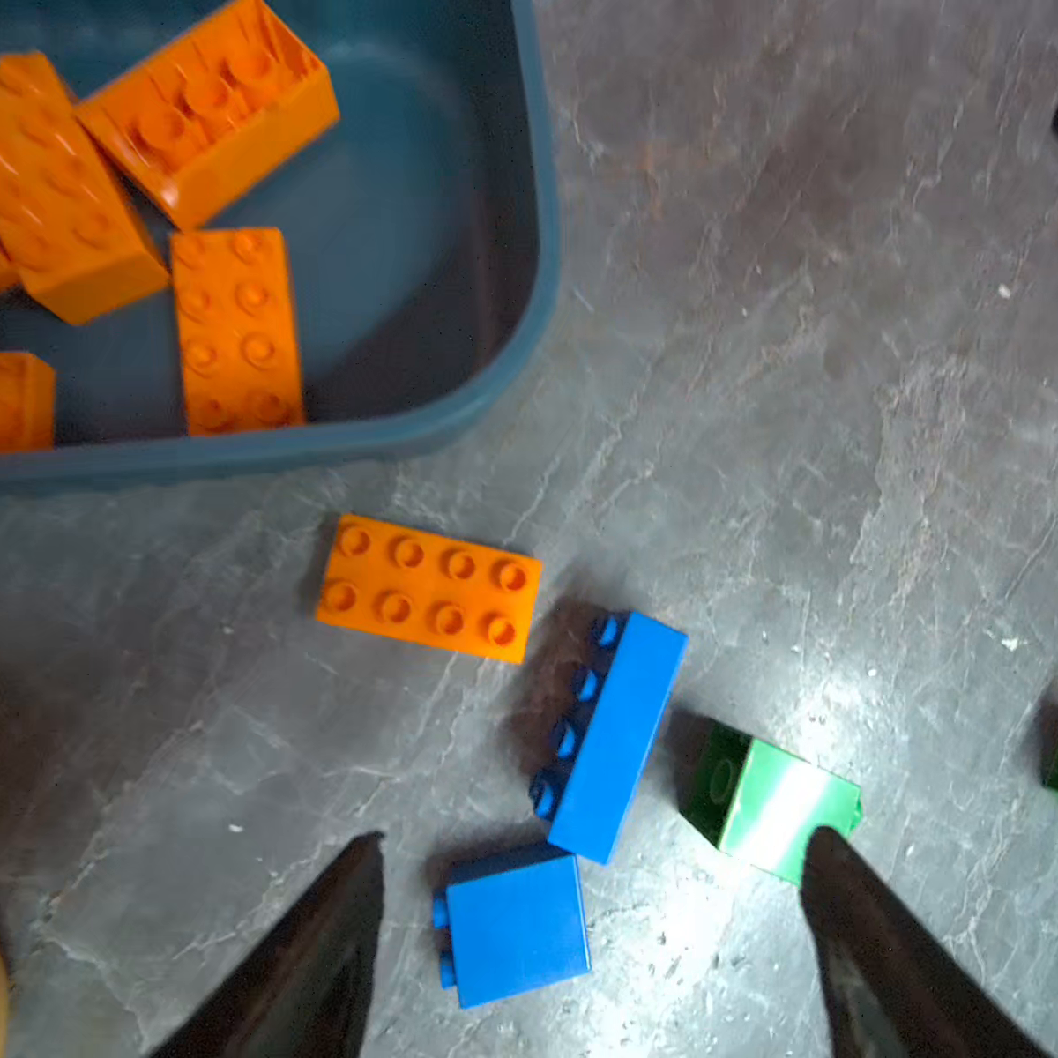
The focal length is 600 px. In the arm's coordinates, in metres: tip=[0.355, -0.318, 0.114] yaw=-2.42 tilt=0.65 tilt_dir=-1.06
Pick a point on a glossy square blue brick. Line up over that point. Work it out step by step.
Glossy square blue brick: at (518, 923)
Going straight down, the gripper lands at: (536, 748)
Gap right in the image ~ -0.006 m
Gap up in the image ~ -0.043 m
Image right, in the arm's axes = (cos(yaw), sin(yaw)) = (cos(-2.42), sin(-2.42)) = (-0.751, -0.661)
Image up, in the arm's axes = (-sin(yaw), cos(yaw)) = (0.661, -0.751)
Move = gap right * image right + gap up * image up = -0.006 * (-0.751, -0.661) + (-0.043) * (0.661, -0.751) = (-0.024, 0.036) m
Target = tip + move = (0.355, -0.318) + (-0.024, 0.036) = (0.331, -0.282) m
Length of the move = sqrt((-0.024)**2 + 0.036**2) = 0.043 m
Lined up before the move (within 0.02 m)? 0.043 >= 0.02, so no
